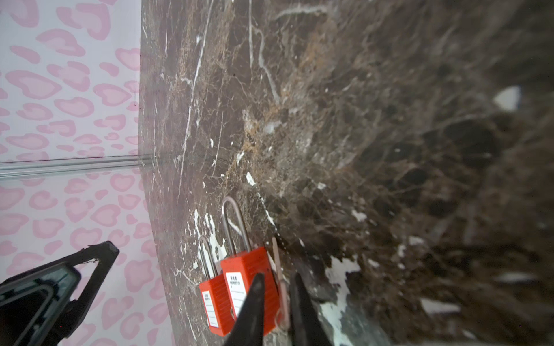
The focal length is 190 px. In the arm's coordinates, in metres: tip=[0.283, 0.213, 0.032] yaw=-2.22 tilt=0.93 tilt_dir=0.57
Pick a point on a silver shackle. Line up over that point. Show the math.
Silver shackle: pixel (228, 198)
Spot straight below the gripper: (305, 265)
Error right in the image: about -0.068 m
Error up in the image: about 0.021 m
Image right, in the arm's axes = (cos(yaw), sin(yaw)) = (cos(-2.22), sin(-2.22)) = (-0.605, -0.797)
Image up, in the arm's axes = (-sin(yaw), cos(yaw)) = (0.797, -0.605)
Move = error right * image right + error up * image up = -0.068 * (-0.605, -0.797) + 0.021 * (0.797, -0.605) = (0.058, 0.041) m
Target = tip + move = (0.283, 0.213) + (0.058, 0.041) = (0.341, 0.254) m
Length of the move = sqrt(0.058^2 + 0.041^2) = 0.071 m
Lined up before moving (within 0.02 m)? 0.071 >= 0.02, so no
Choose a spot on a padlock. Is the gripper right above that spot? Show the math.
Padlock: pixel (249, 262)
Spot straight below the gripper: (305, 265)
Error right in the image: about -0.033 m
Error up in the image: about -0.009 m
Image right, in the arm's axes = (cos(yaw), sin(yaw)) = (cos(-2.22), sin(-2.22)) = (-0.605, -0.797)
Image up, in the arm's axes = (-sin(yaw), cos(yaw)) = (0.797, -0.605)
Move = error right * image right + error up * image up = -0.033 * (-0.605, -0.797) + (-0.009) * (0.797, -0.605) = (0.013, 0.032) m
Target = tip + move = (0.283, 0.213) + (0.013, 0.032) = (0.296, 0.245) m
Length of the move = sqrt(0.013^2 + 0.032^2) = 0.035 m
Lined up (within 0.02 m)? 0.035 >= 0.02, so no
